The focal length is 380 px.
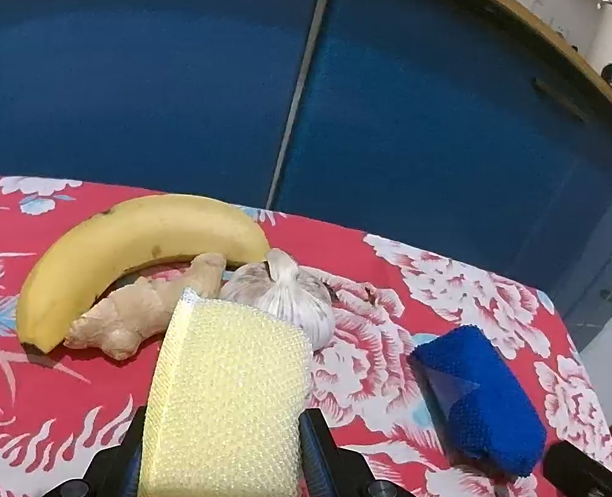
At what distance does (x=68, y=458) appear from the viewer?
0.347 ft

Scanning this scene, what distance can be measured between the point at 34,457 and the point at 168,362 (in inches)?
2.86

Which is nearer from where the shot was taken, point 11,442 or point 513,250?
point 11,442

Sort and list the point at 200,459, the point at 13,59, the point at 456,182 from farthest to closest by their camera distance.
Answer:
the point at 456,182 > the point at 13,59 > the point at 200,459

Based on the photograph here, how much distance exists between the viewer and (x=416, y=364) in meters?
0.203

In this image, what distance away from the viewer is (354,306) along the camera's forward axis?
22.3 cm

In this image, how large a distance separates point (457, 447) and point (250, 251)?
0.486 ft

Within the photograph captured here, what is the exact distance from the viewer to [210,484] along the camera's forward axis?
84 mm

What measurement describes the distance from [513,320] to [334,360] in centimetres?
18.3

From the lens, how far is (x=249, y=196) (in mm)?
441

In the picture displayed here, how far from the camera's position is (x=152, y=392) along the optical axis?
0.319 ft

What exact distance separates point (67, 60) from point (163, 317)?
0.971ft

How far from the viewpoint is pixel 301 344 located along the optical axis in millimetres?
134

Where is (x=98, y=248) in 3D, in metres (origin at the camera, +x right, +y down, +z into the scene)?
(-0.095, -0.003, 0.159)

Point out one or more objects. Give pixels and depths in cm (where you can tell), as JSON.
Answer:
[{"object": "garlic bulb", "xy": [291, 292], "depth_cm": 16.5}, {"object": "banana", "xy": [130, 254], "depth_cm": 17.6}, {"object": "pale yellow mesh sponge", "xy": [223, 428]}, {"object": "blue mesh sponge", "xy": [483, 403]}]

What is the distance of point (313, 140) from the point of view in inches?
16.37

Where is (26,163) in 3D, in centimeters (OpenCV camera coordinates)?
(-29.2, -10.8, 32.8)

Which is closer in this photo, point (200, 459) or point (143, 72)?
point (200, 459)
